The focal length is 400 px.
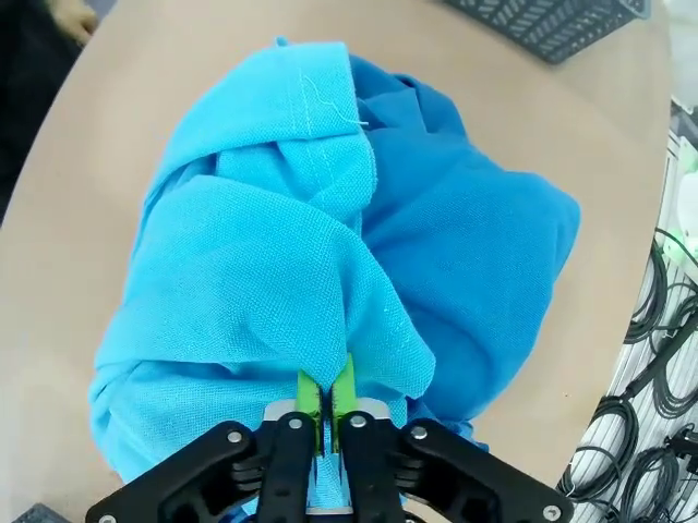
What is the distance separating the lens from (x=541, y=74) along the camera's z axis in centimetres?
32.1

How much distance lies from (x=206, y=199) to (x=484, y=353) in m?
0.132

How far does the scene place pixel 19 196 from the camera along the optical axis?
259 mm

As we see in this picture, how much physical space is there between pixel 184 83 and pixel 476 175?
0.806 ft

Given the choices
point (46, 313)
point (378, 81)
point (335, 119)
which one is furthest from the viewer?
point (46, 313)

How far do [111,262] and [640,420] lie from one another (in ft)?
2.546

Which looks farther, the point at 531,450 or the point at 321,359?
the point at 531,450

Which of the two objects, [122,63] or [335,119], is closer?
[335,119]

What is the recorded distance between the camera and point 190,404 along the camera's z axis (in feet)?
0.402

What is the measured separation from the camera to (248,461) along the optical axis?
0.306ft

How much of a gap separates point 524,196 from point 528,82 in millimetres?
223

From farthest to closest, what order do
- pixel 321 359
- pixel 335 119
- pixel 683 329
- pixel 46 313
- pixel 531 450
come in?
1. pixel 683 329
2. pixel 531 450
3. pixel 46 313
4. pixel 335 119
5. pixel 321 359

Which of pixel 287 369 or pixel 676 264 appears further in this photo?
pixel 676 264

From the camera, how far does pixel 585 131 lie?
0.328 m

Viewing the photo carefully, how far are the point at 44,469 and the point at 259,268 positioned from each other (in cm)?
35.6

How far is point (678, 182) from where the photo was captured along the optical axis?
0.516 meters

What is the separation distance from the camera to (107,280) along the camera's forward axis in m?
0.273

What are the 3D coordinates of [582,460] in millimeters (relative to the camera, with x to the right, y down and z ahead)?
(360, 306, 486)

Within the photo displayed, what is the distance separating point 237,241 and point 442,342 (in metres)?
0.095

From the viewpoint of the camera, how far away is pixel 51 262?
0.265 metres

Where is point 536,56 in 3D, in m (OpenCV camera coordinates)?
(0.181, -0.202, 0.321)

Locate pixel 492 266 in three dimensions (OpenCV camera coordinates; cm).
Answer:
(6.2, 0.1, 16.6)

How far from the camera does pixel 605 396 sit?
0.493 meters
